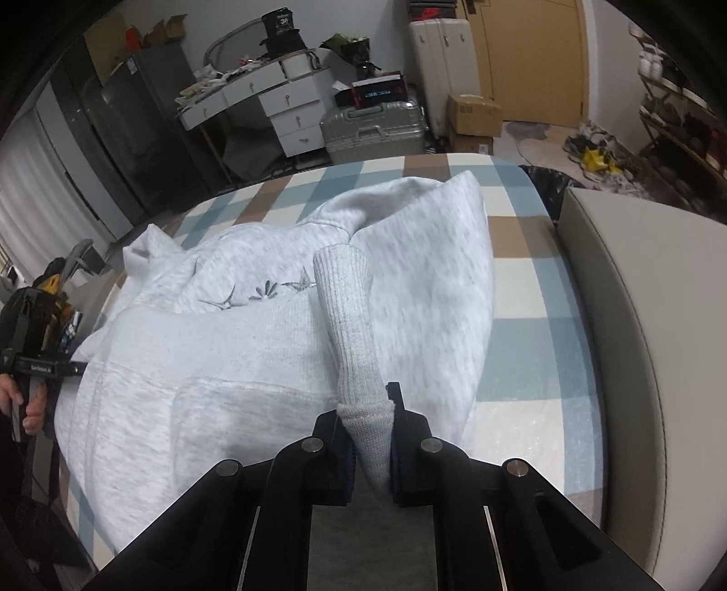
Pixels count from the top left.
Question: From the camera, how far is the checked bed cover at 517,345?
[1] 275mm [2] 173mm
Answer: 2

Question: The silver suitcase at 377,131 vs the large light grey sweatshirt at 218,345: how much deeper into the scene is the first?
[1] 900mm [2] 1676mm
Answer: 1

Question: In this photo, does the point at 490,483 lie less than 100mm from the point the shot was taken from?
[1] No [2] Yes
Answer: 2

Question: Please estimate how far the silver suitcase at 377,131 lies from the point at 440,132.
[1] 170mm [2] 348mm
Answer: 2

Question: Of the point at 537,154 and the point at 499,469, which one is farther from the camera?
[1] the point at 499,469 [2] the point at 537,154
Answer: 2

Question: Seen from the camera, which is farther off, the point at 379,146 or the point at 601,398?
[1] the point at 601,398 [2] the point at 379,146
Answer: 2

